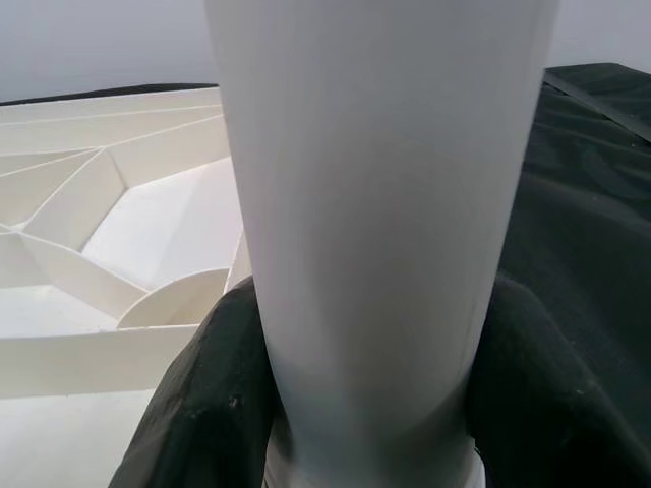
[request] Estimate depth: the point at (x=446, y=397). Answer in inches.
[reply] 2.5 in
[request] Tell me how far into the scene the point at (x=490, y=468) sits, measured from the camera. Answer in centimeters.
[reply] 6.5 cm
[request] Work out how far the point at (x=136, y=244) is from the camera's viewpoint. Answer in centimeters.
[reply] 26.3 cm
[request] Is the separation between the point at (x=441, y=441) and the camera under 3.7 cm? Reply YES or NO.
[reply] NO
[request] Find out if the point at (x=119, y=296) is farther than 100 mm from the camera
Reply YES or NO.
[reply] YES
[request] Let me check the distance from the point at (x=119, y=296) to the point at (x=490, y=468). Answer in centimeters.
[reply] 19.0 cm
